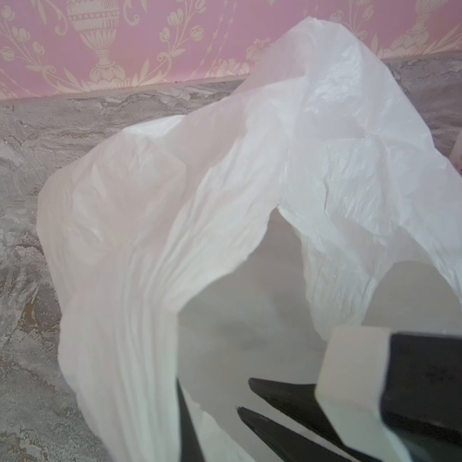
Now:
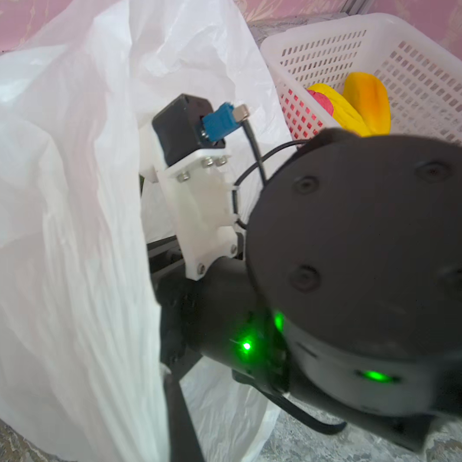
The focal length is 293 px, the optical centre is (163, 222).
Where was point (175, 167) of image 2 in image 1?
moved
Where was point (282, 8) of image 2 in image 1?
out of view
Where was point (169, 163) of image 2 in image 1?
moved
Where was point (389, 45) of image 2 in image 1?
out of view
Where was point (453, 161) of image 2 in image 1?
moved
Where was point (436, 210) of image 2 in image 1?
out of view
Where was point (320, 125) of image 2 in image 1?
out of view
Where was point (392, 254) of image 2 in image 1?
out of view
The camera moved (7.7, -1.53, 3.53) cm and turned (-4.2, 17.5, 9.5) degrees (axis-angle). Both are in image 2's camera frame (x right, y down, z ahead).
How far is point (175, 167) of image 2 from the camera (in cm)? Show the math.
In image 1: it moved, so can't triangulate
Estimated depth ≈ 12.4 cm
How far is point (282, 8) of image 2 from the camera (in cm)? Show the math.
In image 1: out of view, so can't triangulate
Estimated depth ≈ 61.5 cm
